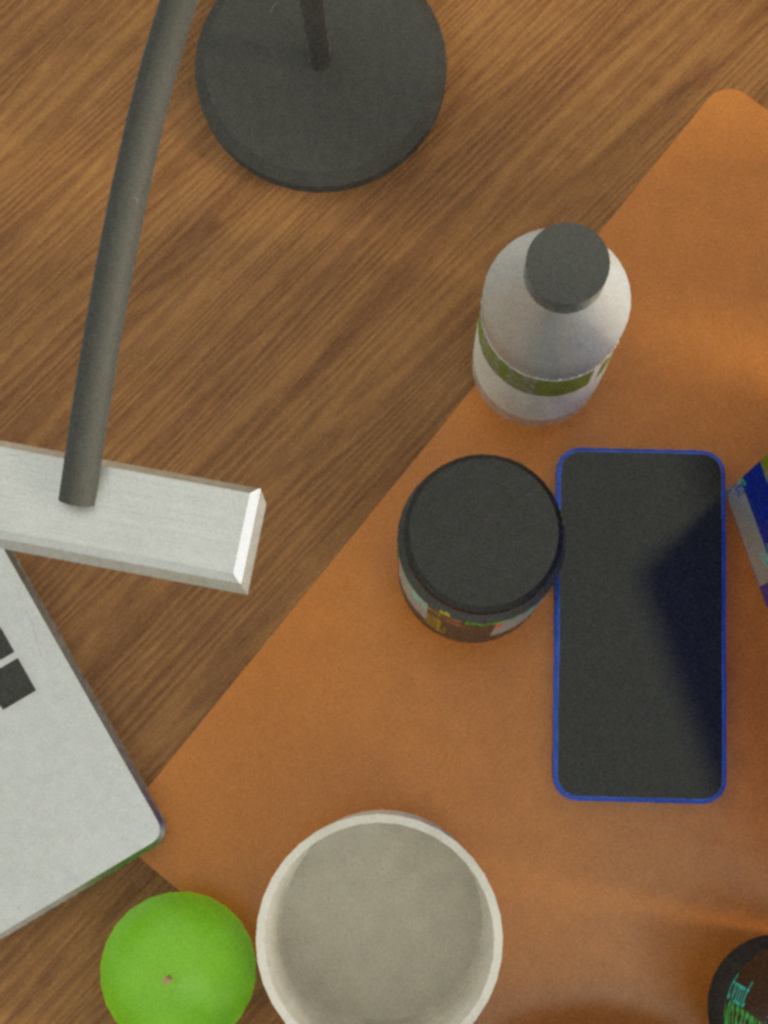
Operator: does the camera sit more than 100 cm from the phone at (640, 627)
[1] Yes
[2] No
Robot: [2] No
Operator: What's the distance from my viewpoint to the bottle at (548, 324)?
[1] 26.1 cm
[2] 64.7 cm
[3] 101.9 cm
[4] 41.1 cm
Robot: [2] 64.7 cm
Operator: I'm trying to figure out if the jar at (479, 547) or the spot at (597, 516) is closer to the camera. Which?
[1] the jar at (479, 547)
[2] the spot at (597, 516)
Robot: [1] the jar at (479, 547)
Operator: Tell me how far it is between the jar at (479, 547) and the phone at (640, 627).
[1] 22.1 cm
[2] 8.2 cm
[3] 5.0 cm
[4] 13.4 cm
Robot: [4] 13.4 cm
Operator: The spot at (218, 134) is how far from the camera?
[1] 78.1 cm
[2] 122.1 cm
[3] 190.8 cm
Robot: [1] 78.1 cm
Operator: Can you measure the spot at (218, 134) to the bottle at (548, 324)?
[1] 32.7 cm
[2] 21.4 cm
Robot: [2] 21.4 cm
